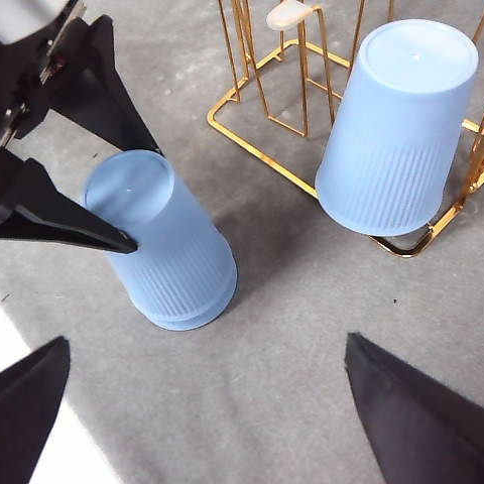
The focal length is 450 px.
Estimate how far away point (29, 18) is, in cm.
16.1
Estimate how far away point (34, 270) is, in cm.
39.9
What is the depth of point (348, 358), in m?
0.121
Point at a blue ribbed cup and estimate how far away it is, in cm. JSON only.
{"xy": [180, 276], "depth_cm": 28.3}
